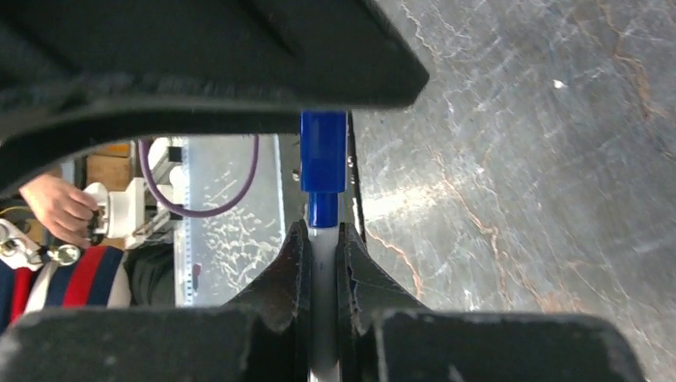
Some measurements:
Query: quick q: pixel 193,14 under 3 cm from the cam? Answer yes or no.
Result: no
Query: Depth estimate for pixel 674,239, please. [cm] Reply in plain English.
Result: Pixel 674,239 lies at roughly 16.0 cm from the camera.
Query: Range to pixel 547,260 in cm? Reply in plain English.
Result: From the lens, pixel 547,260 is about 20.0 cm away.
Query: Of the two, pixel 521,170 and pixel 152,26, which is closest to the camera? Reply in plain English.
Result: From the camera's viewpoint, the closer of pixel 521,170 and pixel 152,26 is pixel 152,26.
Query: What's the depth of pixel 570,231 in this frame in cm? Reply in plain English.
Result: Pixel 570,231 has a depth from the camera of 19.1 cm.
Query: What's the distance to pixel 518,249 from the camera position in cm? Reply in plain English.
Result: The estimated depth of pixel 518,249 from the camera is 21.2 cm.
Query: Next, the distance between pixel 193,14 and pixel 674,239. [cm] Reply in plain English.
Result: A straight line from pixel 193,14 to pixel 674,239 would be 18.3 cm long.
